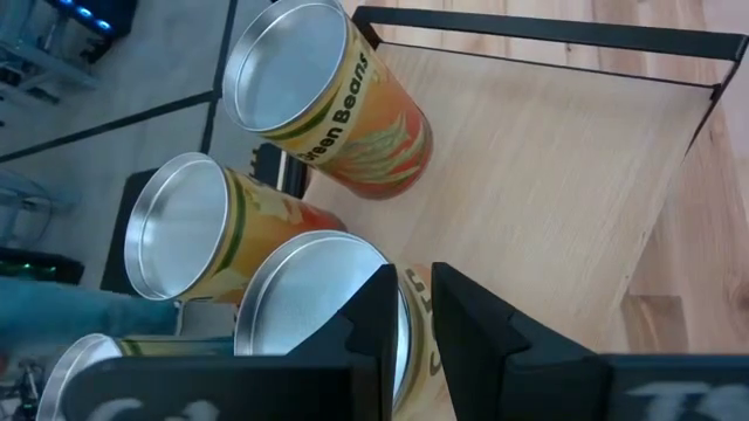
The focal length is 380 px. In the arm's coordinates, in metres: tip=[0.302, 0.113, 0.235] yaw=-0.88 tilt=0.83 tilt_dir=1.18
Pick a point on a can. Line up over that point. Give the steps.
Can: pixel (316, 95)
Spot straight below the gripper: (488, 313)
Offset right in the image ≈ -0.036 m
Offset up in the image ≈ 0.075 m
Image right, in the arm's axes = (cos(yaw), sin(yaw)) = (cos(-0.88), sin(-0.88)) = (0.637, -0.771)
Image up, in the arm's axes = (-sin(yaw), cos(yaw)) = (0.771, 0.637)
Move = offset right * image right + offset up * image up = -0.036 * (0.637, -0.771) + 0.075 * (0.771, 0.637) = (0.035, 0.076) m
New position = tip + move = (0.302, 0.113) + (0.035, 0.076) = (0.337, 0.189) m
Length of the move = sqrt(0.035^2 + 0.076^2) = 0.084 m
Lined up before the move (within 0.02 m)? 0.084 >= 0.02, so no
